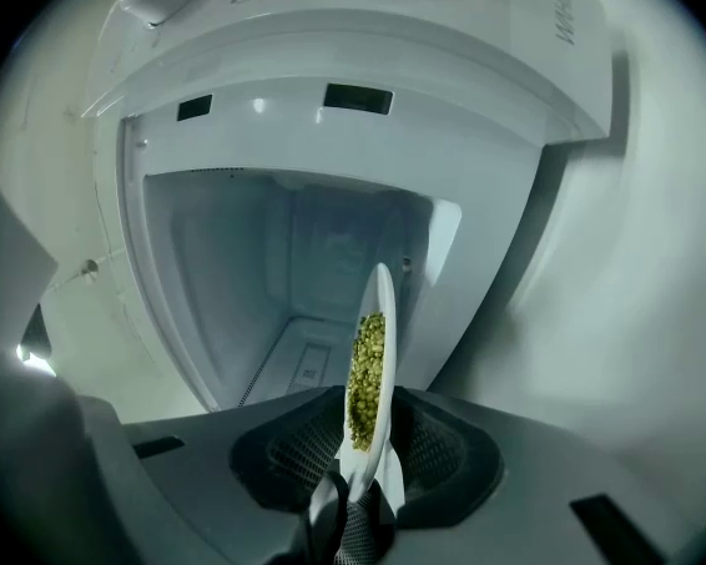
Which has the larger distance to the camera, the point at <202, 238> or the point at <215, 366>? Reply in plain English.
Between the point at <202, 238> and the point at <215, 366>, the object deeper in the scene is the point at <215, 366>.
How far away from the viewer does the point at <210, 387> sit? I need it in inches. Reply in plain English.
The camera sees the point at <210, 387> at a depth of 7 inches.
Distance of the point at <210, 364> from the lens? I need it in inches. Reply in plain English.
The z-distance from the camera to the point at <210, 364> is 7 inches.
